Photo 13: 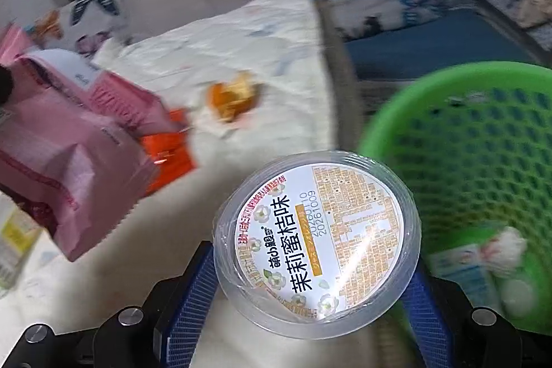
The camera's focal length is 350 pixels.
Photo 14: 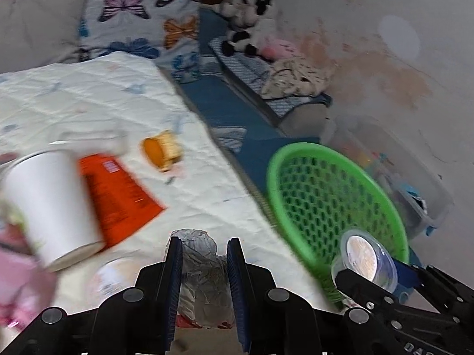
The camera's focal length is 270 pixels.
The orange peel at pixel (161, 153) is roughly 4.3 centimetres across.
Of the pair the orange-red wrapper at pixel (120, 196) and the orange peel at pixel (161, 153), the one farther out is the orange peel.
